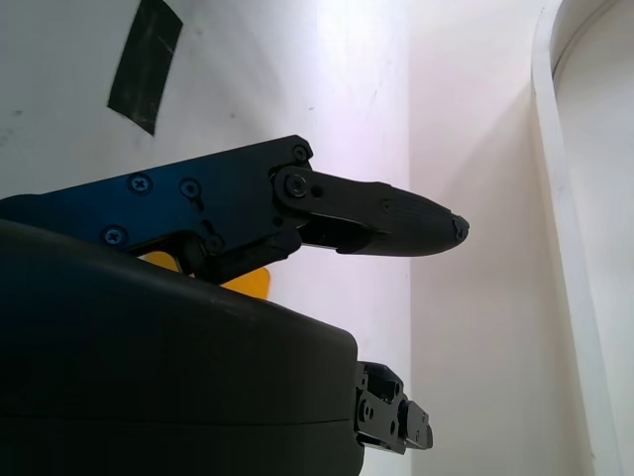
(1) Find the depth of the spot at pixel x=240, y=43. Use cm. No need to be exact.
Solution: 30 centimetres
(2) In this picture, how far from the camera is the spot at pixel x=594, y=231, in cm? No need to be exact.
Solution: 74 centimetres
(3) quick q: the spot at pixel x=475, y=137 under 100 centimetres from the cam? Reply YES or NO.
Solution: YES
(4) Of the spot at pixel x=513, y=49 and the spot at pixel x=96, y=52, which lies nearer to the camera?
Solution: the spot at pixel x=96, y=52
(5) Can you tell me which is farther away, the spot at pixel x=76, y=61 or the spot at pixel x=363, y=312?
Solution: the spot at pixel x=363, y=312
